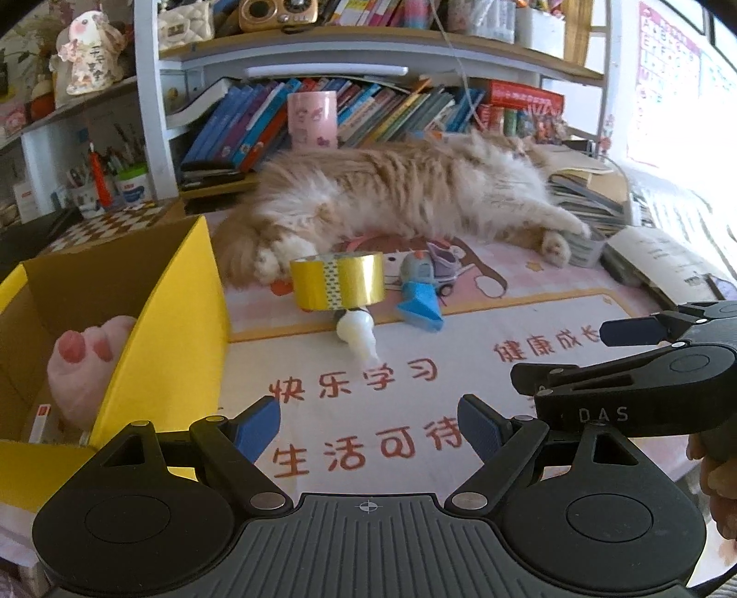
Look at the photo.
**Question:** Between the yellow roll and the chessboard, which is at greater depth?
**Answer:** The chessboard

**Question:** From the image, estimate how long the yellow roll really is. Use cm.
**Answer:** ~8 cm

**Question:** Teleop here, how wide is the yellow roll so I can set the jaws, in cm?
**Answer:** ~5 cm

